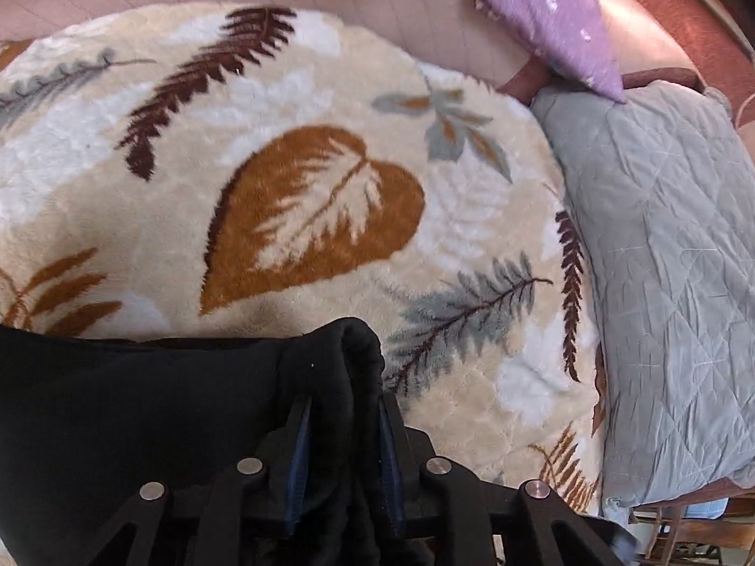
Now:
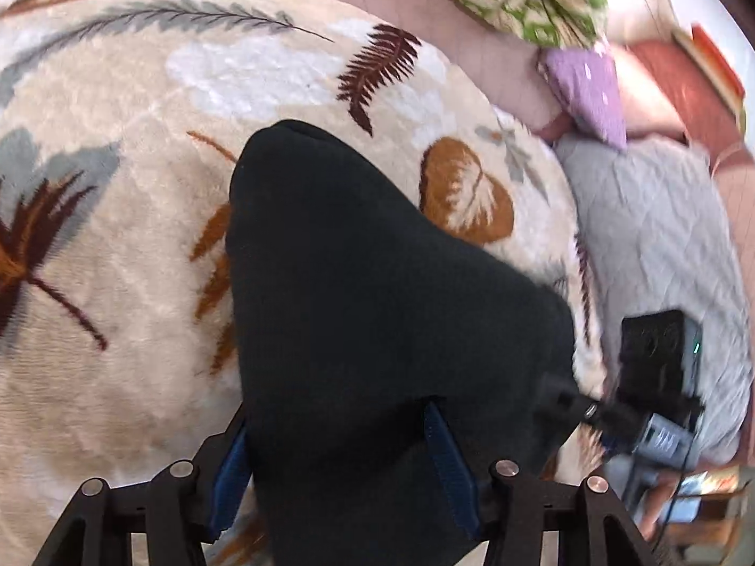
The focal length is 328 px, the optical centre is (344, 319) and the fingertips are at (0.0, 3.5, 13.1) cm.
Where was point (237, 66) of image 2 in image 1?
[26, 157]
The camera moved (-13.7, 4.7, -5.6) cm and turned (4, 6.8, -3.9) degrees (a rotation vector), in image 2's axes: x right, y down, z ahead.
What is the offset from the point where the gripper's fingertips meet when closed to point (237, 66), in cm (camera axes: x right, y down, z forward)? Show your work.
Same point in image 1: (26, 157)
Lens distortion: too large to triangulate
Estimated depth ≈ 14.8 cm
Right of the camera ≈ -6.5 cm
Down from the camera ≈ -15.4 cm
Offset = (right, down, depth) − fingertips = (-6.5, -15.4, 14.8) − (0.0, 3.5, 13.1) = (-6.5, -18.9, 1.7) cm
Between the fingers? no
